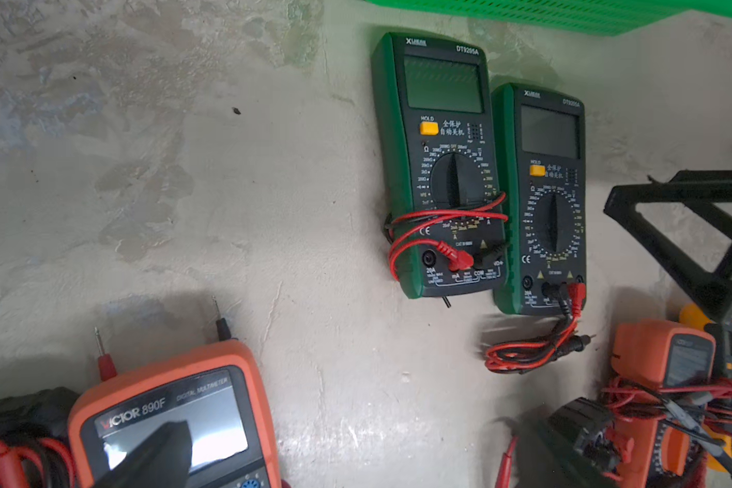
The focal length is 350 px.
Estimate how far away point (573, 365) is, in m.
0.30
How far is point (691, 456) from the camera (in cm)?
29.3
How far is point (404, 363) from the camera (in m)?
0.25
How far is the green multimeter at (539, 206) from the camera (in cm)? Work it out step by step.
Physical span ~ 16.5 cm
Edges: (538, 86), (540, 315)
Apparent span = sqrt((540 - 538)**2 + (315 - 86)**2) = 229 px
Distance from the camera = focal length * physical span / apparent span = 350 * 16.5 / 229 = 25.2 cm
